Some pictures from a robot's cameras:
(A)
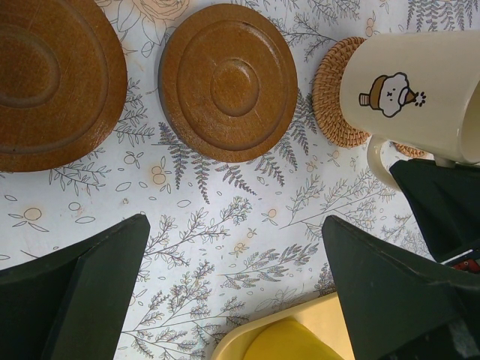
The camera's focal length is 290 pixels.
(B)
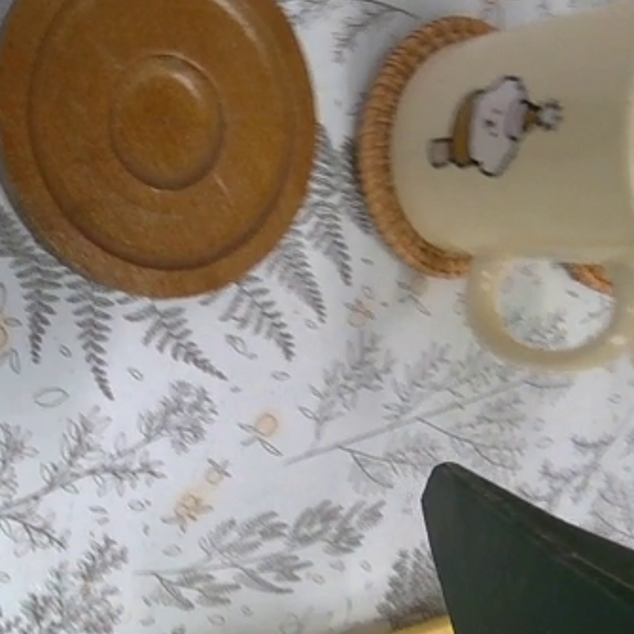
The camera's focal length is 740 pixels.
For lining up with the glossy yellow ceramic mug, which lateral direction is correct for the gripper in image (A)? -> Right.
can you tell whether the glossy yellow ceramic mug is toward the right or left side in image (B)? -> Right.
